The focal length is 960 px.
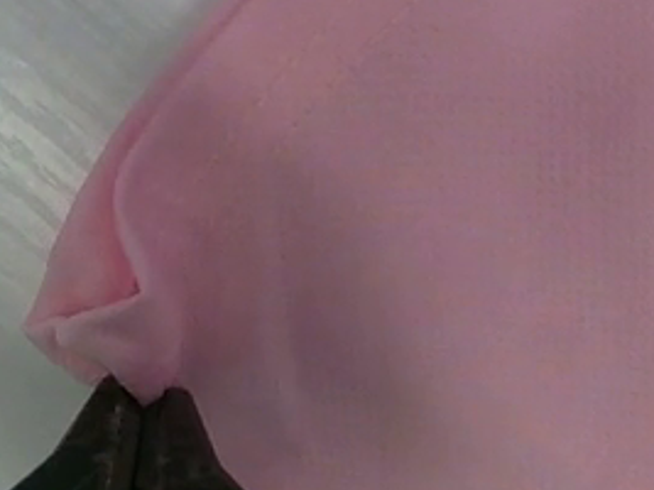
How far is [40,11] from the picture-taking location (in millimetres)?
130

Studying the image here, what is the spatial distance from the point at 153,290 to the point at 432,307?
0.133 feet

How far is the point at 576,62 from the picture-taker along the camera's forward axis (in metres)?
0.133

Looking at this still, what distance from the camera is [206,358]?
14.3 centimetres

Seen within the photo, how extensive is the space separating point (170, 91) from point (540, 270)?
5.8cm

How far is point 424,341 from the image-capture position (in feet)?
0.472

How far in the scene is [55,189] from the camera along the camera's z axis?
13.7 centimetres

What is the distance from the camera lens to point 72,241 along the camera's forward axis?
13.8 cm

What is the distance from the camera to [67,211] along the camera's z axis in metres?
0.138

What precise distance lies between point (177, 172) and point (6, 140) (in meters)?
0.025

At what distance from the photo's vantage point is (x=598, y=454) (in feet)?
0.492

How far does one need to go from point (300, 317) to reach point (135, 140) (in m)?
0.035

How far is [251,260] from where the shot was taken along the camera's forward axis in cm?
14.0

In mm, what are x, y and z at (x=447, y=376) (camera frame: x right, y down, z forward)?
(17, 20, 145)

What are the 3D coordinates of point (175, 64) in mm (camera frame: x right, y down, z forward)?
(-21, -25, 133)

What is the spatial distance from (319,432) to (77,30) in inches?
2.73

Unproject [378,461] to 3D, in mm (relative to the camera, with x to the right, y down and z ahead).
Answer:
(8, 34, 149)

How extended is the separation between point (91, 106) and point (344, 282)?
0.145 feet
